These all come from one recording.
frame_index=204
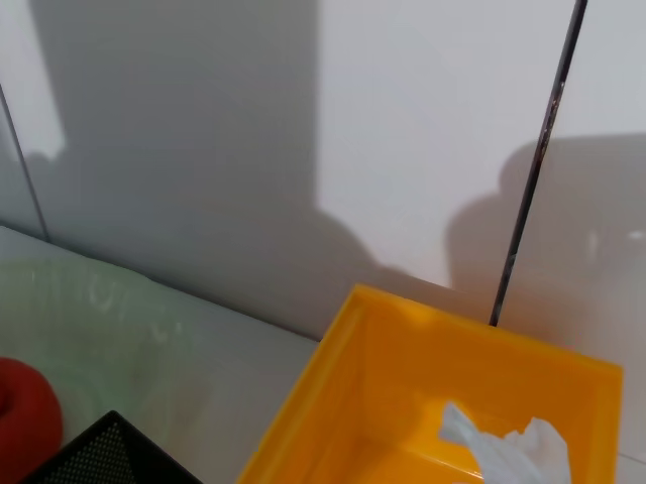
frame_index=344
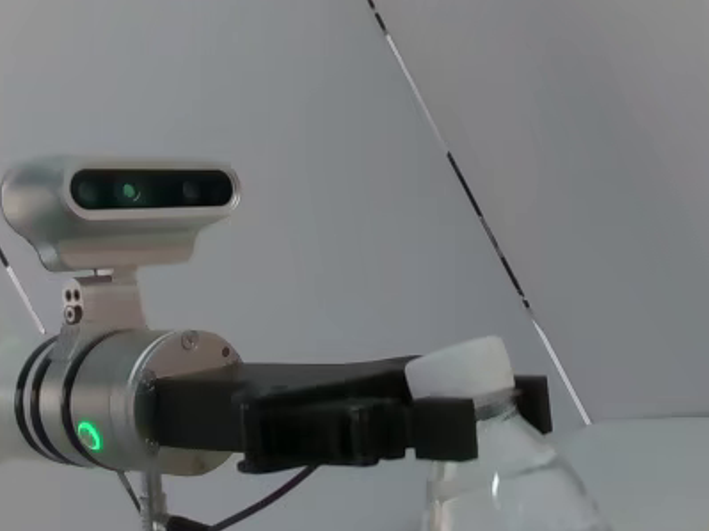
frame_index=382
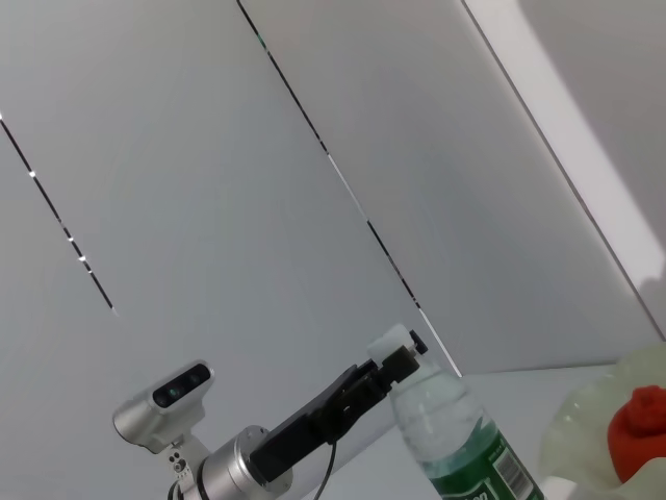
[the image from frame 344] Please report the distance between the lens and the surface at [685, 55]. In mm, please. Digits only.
722
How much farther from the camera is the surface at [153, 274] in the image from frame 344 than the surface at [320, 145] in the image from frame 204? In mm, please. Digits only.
585
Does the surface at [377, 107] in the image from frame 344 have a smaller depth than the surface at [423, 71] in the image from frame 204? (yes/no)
no
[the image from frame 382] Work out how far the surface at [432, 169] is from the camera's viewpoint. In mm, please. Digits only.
835
